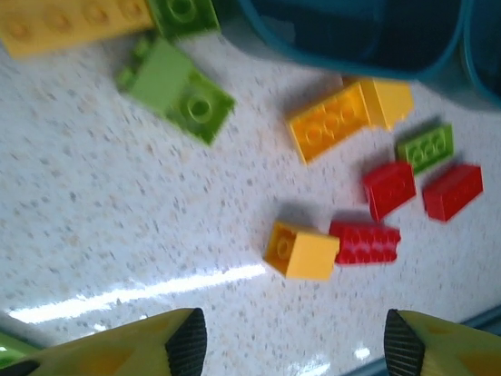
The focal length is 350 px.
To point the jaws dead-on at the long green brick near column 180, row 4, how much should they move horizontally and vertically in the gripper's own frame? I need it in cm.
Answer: left by 5.9 centimetres, then up by 7.9 centimetres
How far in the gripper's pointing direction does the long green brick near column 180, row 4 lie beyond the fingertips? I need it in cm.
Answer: 13.3 centimetres
